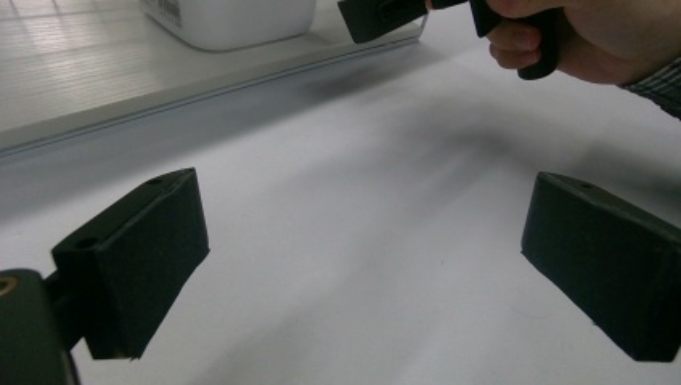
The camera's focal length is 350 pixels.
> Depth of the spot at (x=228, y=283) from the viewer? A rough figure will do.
about 149 mm
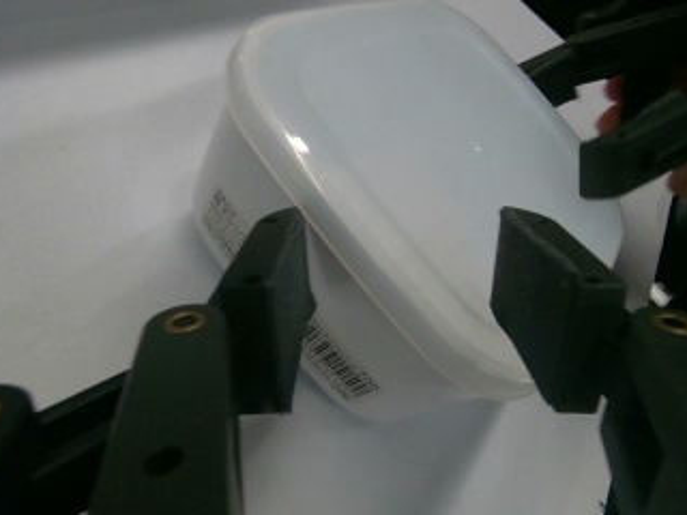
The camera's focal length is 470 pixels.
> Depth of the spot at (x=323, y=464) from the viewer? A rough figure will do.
about 136 mm
